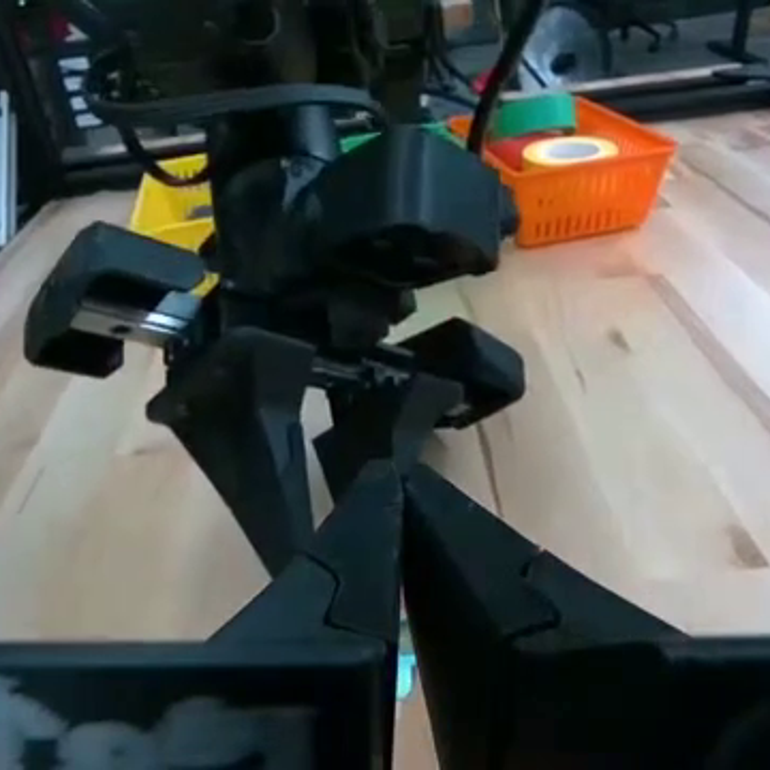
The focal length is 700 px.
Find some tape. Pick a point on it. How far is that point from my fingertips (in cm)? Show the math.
Where the fingertips would meet: at (413, 499), depth ≈ 10.9 cm
Tape: at (565, 150), depth ≈ 46.1 cm
Forward = object depth - fingertip depth = 46.1 - 10.9 = 35.2 cm
Right of the fingertips ≈ 13.5 cm
Down from the fingertips ≈ -17.1 cm
Total distance = sqrt(forward^2 + right^2 + down^2) = sqrt(35.2^2 + 13.5^2 + (-17.1)^2) = 41.4 cm
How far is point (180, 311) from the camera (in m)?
0.214
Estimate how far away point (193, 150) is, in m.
0.709
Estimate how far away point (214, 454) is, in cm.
21.1
